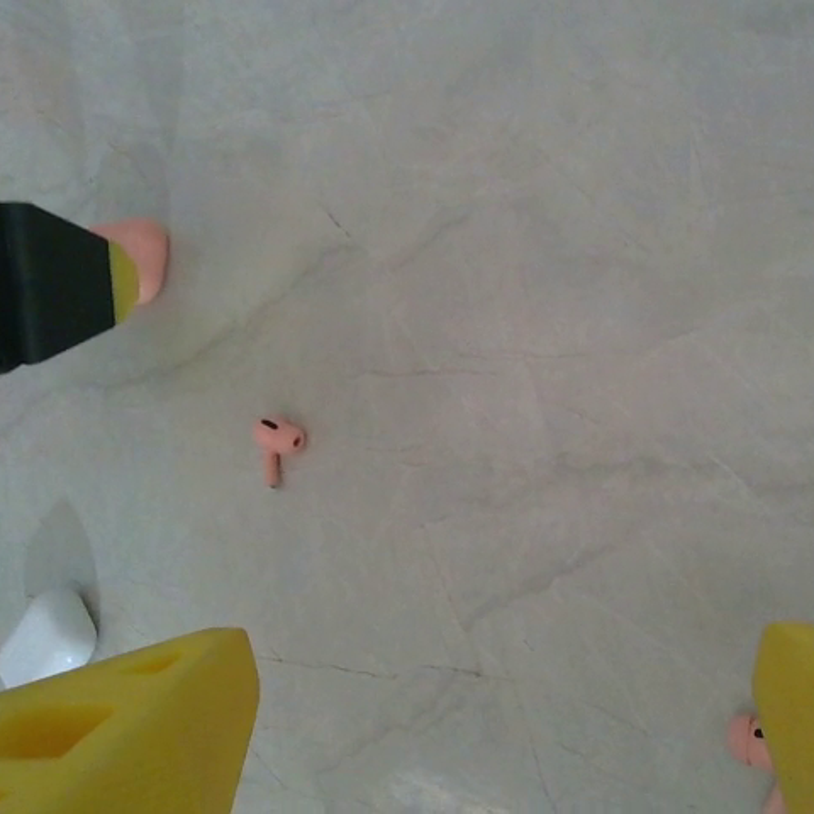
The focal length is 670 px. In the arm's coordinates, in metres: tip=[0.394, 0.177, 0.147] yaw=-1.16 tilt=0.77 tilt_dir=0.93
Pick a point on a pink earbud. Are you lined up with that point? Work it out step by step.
Pink earbud: at (280, 436)
Where the gripper would land if lowered straight down: (683, 589)
Offset right in the picture ≈ -0.164 m
Offset up in the picture ≈ 0.060 m
Picture right, in the arm's axes = (cos(yaw), sin(yaw)) = (cos(-1.16), sin(-1.16)) = (0.399, -0.917)
Picture up, in the arm's axes = (-sin(yaw), cos(yaw)) = (0.917, 0.399)
Move = offset right × picture right + offset up × picture up = -0.164 × (0.399, -0.917) + 0.060 × (0.917, 0.399) = (-0.010, 0.174) m
Target = tip + move = (0.394, 0.177) + (-0.010, 0.174) = (0.384, 0.351) m
Distance to move = √((-0.010)² + 0.174²) = 0.174 m
Lined up (within 0.02 m)? 0.174 ≥ 0.02, so no
